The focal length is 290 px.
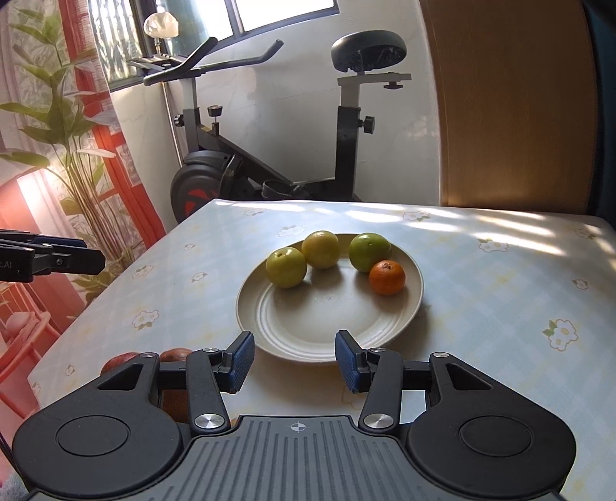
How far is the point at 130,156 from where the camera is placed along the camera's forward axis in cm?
77.5

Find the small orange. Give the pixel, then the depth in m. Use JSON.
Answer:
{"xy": [387, 277], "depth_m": 0.283}

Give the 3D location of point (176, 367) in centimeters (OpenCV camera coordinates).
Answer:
(-4.1, 3.3, 8.9)

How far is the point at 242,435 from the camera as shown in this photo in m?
0.052

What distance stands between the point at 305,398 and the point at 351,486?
0.671ft

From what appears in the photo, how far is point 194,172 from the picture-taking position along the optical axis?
40.74 inches

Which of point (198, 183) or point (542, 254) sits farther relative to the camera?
point (198, 183)

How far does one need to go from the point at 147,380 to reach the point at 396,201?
1198 millimetres

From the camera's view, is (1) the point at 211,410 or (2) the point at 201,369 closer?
(1) the point at 211,410

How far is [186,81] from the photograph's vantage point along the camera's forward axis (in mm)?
812

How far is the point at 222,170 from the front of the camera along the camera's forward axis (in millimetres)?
986

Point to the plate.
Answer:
(404, 308)

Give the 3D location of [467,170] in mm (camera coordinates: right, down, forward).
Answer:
(296, -171, 412)

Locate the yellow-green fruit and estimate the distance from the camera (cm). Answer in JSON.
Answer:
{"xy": [320, 249], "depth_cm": 33.5}

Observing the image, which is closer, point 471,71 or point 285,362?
point 285,362

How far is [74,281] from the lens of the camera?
649 millimetres

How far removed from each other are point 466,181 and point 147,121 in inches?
52.02

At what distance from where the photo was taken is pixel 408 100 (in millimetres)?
853

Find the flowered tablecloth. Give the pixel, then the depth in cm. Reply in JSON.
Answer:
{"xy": [501, 308], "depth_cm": 24.3}

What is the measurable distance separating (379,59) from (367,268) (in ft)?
2.012

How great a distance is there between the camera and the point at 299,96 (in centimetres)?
99.5
